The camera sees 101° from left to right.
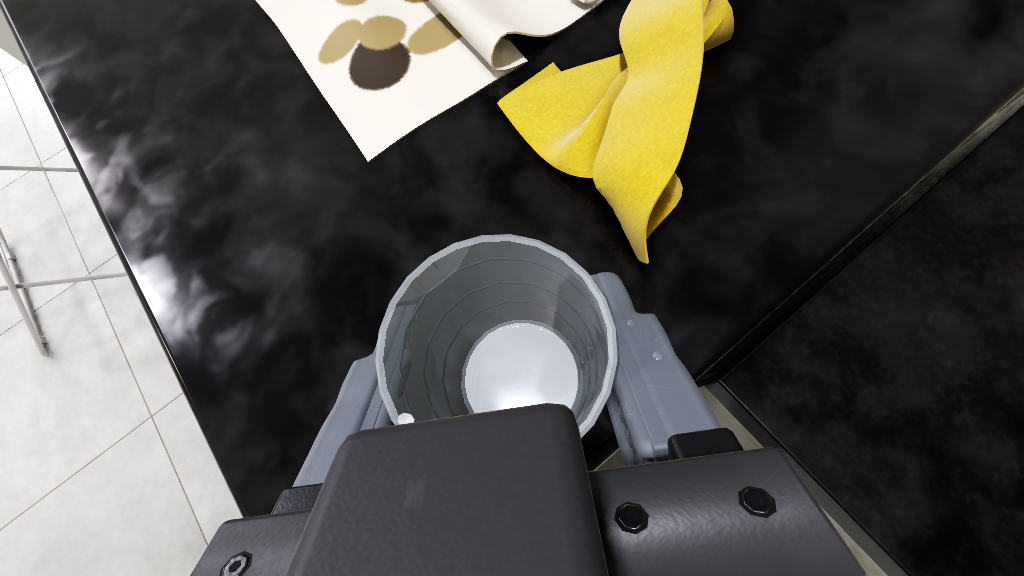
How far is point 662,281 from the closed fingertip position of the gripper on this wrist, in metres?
0.105

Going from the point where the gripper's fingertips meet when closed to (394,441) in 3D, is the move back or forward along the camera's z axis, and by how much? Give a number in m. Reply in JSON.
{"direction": "back", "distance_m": 0.104}

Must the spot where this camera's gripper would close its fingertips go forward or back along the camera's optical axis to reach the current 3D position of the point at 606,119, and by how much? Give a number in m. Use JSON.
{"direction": "forward", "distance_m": 0.076}

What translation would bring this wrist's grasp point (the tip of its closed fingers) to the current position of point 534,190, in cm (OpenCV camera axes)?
(1.5, -6.9, 9.2)

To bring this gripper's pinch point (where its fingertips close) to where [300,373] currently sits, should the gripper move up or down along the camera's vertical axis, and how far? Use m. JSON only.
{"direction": "down", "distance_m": 0.034}

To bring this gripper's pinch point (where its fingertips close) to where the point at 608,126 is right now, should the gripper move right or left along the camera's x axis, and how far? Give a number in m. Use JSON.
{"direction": "right", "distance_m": 0.053}

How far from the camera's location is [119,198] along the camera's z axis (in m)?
0.283

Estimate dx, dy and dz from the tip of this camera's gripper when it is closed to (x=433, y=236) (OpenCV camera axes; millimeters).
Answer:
(-44, -42, 90)

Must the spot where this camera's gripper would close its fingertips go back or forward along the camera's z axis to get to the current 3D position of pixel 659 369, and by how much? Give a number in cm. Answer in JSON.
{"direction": "back", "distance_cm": 5.7}

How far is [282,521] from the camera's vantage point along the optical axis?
72mm

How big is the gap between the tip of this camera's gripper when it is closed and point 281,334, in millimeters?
151

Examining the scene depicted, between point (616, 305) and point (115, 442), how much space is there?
5.455ft

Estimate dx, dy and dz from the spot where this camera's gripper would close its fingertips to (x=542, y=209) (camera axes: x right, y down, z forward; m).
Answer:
(0.019, -0.057, 0.087)

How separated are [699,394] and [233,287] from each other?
26.0cm

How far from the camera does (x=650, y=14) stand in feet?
0.772

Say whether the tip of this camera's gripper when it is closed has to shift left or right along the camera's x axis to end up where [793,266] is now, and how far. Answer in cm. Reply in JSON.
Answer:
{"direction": "right", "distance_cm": 14.5}

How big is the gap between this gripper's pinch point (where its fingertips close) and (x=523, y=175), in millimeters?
125

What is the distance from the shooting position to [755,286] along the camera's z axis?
217 mm

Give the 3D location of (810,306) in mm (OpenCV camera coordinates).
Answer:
(215, 13, 308)

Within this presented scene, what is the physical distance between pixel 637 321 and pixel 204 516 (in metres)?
1.452
